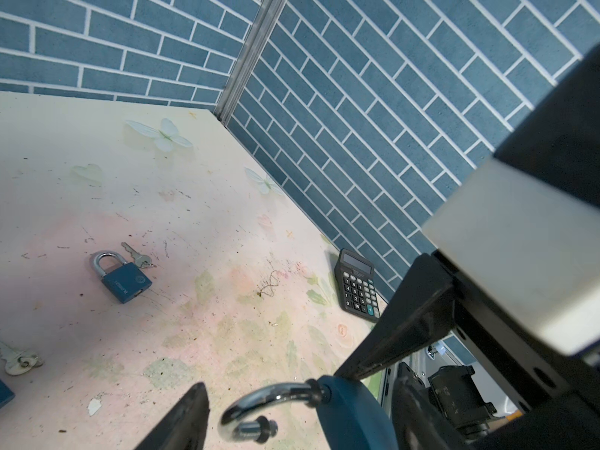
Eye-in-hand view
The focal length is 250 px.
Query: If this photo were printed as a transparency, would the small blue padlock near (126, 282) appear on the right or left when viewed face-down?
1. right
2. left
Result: 1
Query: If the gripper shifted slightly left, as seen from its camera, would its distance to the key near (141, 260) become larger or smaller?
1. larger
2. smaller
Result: 2
